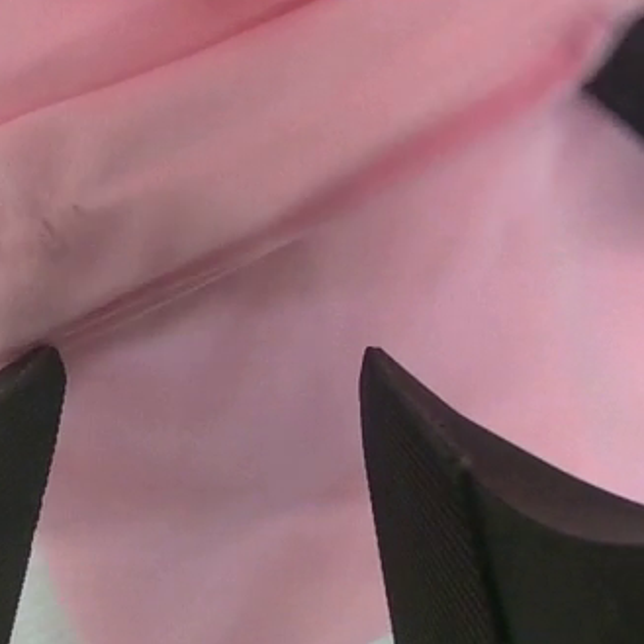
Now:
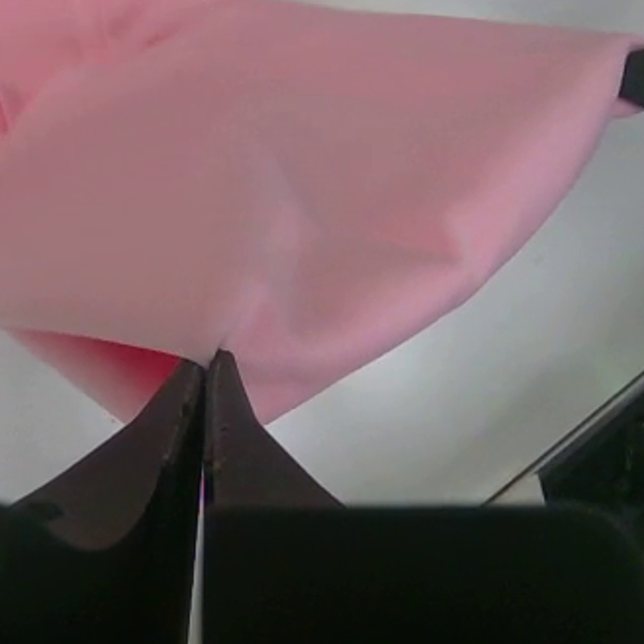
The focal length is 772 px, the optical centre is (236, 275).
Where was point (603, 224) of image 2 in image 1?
out of view
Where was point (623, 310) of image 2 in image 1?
out of view
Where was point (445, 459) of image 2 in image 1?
out of view
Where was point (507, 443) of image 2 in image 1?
out of view
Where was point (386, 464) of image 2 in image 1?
out of view
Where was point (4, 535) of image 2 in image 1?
on the gripper
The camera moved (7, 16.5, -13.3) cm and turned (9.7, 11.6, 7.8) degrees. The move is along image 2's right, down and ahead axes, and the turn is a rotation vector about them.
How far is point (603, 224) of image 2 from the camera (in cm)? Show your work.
Same point in image 1: out of view, so can't triangulate
Depth by eye ~ 52.8 cm
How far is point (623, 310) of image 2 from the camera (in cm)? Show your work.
Same point in image 1: out of view, so can't triangulate
Depth by eye ~ 54.2 cm
